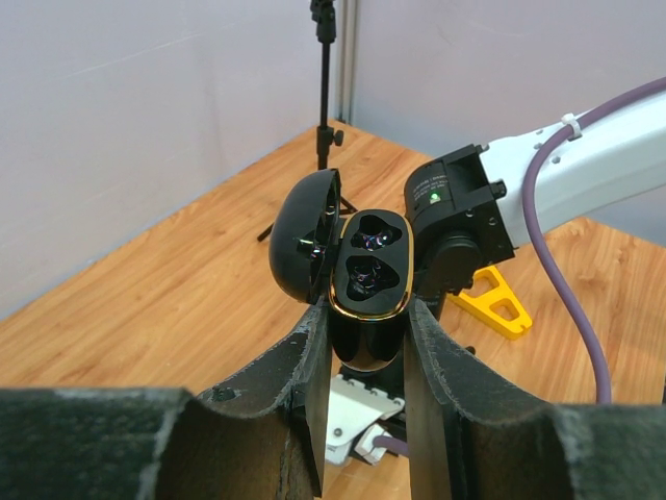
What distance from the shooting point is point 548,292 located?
0.612m

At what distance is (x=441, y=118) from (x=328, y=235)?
809 millimetres

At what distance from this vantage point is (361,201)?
0.754 meters

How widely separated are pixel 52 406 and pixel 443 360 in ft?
0.239

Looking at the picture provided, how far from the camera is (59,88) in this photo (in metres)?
0.514

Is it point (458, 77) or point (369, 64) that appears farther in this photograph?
point (369, 64)

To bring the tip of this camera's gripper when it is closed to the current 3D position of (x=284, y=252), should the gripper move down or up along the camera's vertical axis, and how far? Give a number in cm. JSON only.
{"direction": "up", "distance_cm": 1.8}

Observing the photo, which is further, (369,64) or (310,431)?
(369,64)

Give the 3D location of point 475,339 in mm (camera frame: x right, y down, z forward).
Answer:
(180, 112, 554)

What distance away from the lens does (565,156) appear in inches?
10.40

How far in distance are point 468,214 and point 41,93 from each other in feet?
1.557

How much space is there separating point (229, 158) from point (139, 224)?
0.184 meters

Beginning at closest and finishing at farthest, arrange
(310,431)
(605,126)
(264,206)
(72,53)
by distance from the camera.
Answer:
1. (310,431)
2. (605,126)
3. (72,53)
4. (264,206)

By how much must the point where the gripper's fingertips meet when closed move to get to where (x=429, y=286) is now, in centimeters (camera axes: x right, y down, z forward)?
(5.4, 0.7, 15.6)

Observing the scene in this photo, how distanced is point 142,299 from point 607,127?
0.543 meters

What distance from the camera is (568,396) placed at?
0.495m

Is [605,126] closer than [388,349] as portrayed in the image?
No

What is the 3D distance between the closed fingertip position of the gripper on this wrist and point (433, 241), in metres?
0.154

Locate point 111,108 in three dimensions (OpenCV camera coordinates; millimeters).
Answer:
(-267, -171, 571)

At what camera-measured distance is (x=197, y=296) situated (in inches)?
23.49

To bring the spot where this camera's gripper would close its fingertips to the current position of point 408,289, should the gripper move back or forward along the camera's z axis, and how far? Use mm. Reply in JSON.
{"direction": "back", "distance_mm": 26}

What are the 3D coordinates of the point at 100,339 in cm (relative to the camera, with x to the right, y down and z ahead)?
(-27.0, 10.4, 54.8)

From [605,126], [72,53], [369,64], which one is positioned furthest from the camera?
[369,64]

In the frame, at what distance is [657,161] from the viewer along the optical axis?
254mm

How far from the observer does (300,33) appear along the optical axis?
0.786 m

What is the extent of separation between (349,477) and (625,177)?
0.357 metres

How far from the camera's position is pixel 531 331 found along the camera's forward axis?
56.3 centimetres
